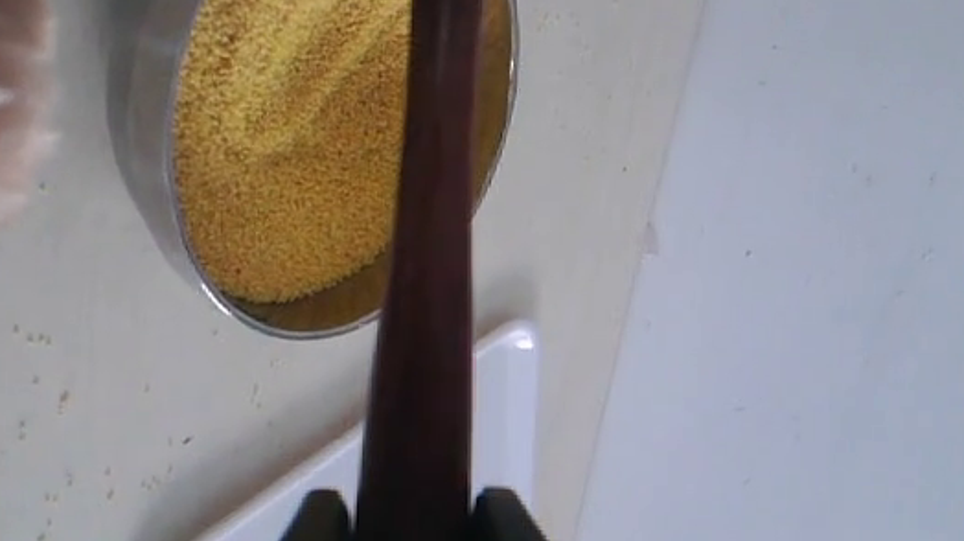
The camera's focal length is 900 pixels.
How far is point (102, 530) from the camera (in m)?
0.34
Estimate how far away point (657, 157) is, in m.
0.55
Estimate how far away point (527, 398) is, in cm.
53.4
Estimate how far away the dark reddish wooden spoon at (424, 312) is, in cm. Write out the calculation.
Real size ≈ 1.1 cm
Endpoints: (383, 310), (471, 315)
Size in the image = √((471 − 383)² + (315 − 310)²) = 88 px
Distance from the camera = focal length × real size ÷ size in the image = 900 × 1.1 ÷ 88 = 11.3 cm
